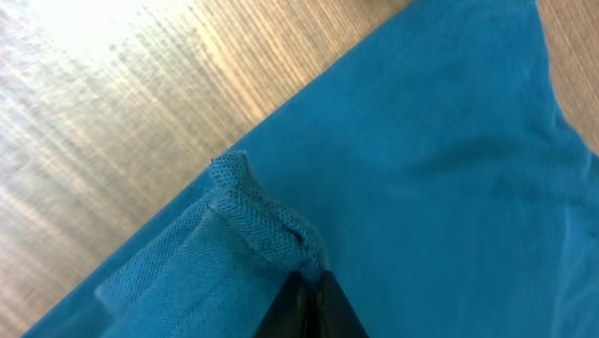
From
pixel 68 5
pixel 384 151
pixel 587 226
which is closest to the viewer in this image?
pixel 68 5

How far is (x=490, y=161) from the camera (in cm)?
21.4

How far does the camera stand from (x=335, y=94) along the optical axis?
18.0cm

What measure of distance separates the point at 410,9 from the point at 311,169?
0.346ft

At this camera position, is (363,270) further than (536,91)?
No

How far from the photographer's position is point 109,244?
0.153m

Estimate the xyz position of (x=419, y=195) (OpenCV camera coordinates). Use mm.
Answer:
(71, 16, 201)

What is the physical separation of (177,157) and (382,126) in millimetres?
106

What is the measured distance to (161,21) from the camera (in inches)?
6.00

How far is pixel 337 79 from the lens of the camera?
0.588 ft

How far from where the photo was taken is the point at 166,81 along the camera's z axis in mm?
155

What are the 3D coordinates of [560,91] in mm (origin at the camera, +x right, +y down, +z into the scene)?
(182, -54, 231)

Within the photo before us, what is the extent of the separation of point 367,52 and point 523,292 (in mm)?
195

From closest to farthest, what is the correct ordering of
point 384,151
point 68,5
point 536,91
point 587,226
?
point 68,5 → point 384,151 → point 536,91 → point 587,226

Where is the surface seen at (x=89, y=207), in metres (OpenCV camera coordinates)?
(-0.089, 0.016, 0.150)

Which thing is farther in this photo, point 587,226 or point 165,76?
point 587,226

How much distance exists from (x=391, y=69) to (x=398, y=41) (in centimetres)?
1.6

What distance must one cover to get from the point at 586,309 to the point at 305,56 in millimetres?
283

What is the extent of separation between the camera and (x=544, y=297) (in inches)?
9.36

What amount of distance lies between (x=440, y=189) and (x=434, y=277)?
0.054 m

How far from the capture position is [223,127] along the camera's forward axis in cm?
16.4

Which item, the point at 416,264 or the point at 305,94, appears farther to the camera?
the point at 416,264

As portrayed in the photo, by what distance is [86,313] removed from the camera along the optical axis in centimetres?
15.0
